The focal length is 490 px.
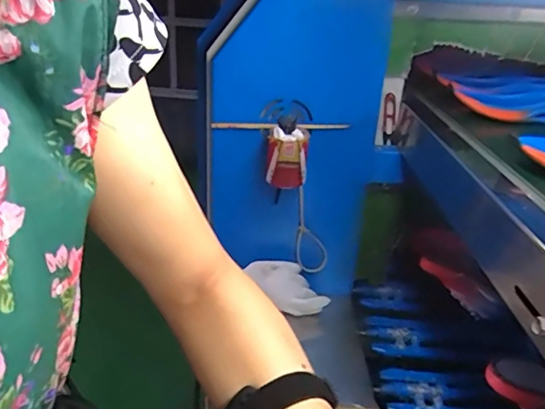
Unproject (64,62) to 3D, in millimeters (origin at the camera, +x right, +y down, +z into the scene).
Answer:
(-91, -62, 216)

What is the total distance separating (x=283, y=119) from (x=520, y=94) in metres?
0.408

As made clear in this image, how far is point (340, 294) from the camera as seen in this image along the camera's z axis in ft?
3.099

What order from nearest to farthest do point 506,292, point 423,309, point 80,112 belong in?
point 80,112, point 506,292, point 423,309

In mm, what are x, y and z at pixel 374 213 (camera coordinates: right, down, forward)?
(208, 18, 1007)

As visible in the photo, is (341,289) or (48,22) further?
(341,289)

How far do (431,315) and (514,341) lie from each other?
0.515ft

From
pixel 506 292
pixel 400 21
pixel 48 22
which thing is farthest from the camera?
pixel 400 21

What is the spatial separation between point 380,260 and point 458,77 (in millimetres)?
389

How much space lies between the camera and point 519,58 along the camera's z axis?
0.844 metres

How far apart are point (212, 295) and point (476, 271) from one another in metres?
0.732

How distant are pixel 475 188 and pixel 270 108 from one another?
403mm

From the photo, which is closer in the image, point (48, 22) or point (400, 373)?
point (48, 22)

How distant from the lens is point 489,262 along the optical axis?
0.506 metres

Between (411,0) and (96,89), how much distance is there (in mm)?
660

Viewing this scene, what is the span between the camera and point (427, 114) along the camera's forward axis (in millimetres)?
783

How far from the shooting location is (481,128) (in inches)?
27.71

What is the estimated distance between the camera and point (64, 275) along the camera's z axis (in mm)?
233

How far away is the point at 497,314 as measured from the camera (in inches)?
36.78

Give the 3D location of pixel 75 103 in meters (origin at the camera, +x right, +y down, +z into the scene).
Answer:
(-0.091, -0.047, 0.228)

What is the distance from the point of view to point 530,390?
67.3 cm

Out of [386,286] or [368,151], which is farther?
[386,286]

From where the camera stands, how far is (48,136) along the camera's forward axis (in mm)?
231
